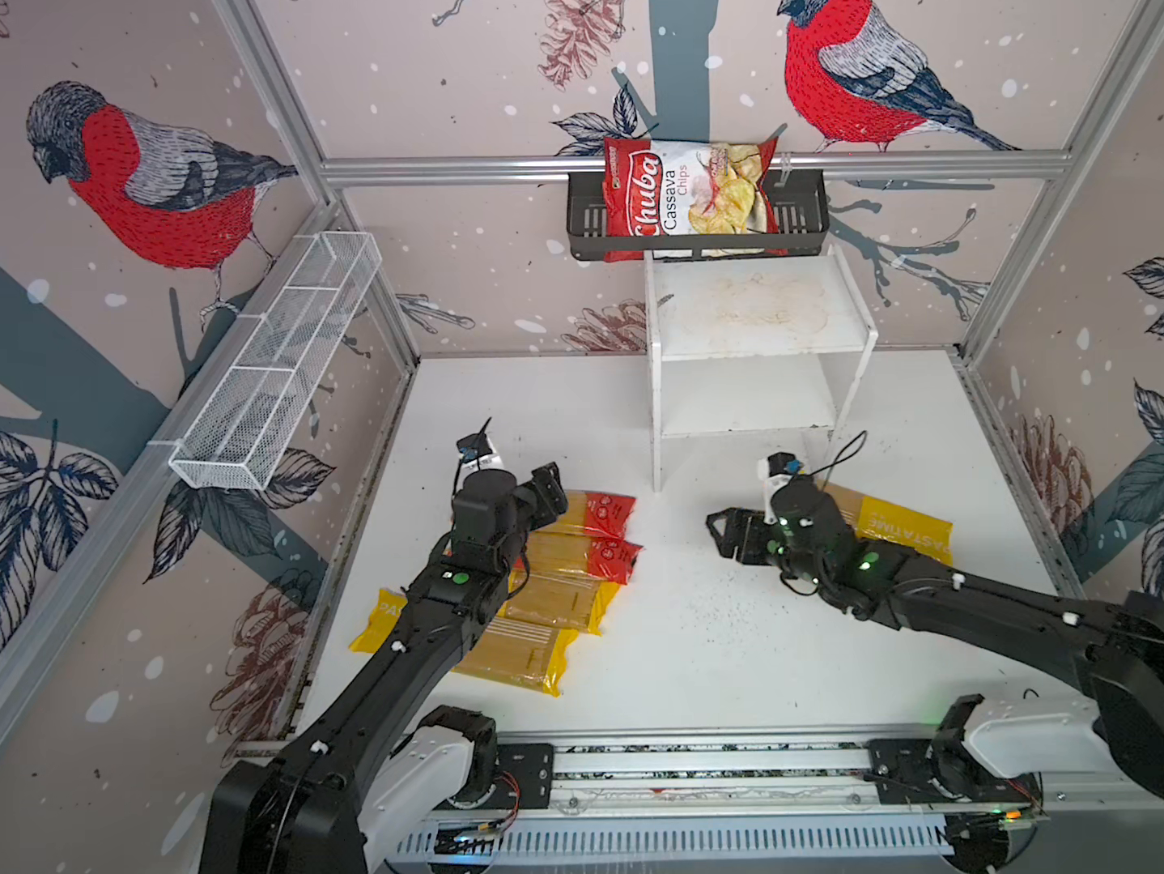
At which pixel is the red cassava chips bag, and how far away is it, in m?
(652, 186), 0.881 m
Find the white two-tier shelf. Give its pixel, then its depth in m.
(772, 347), 0.782 m
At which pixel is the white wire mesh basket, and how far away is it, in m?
(287, 347), 0.817 m
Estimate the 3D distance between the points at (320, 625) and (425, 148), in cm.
77.2
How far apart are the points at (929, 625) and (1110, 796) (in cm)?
43.5
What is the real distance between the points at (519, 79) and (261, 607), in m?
0.85
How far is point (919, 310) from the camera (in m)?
1.21
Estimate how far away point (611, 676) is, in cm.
82.5
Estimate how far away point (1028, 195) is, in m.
1.01
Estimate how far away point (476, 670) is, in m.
0.82
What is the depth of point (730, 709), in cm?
81.1
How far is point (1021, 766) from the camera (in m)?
0.59
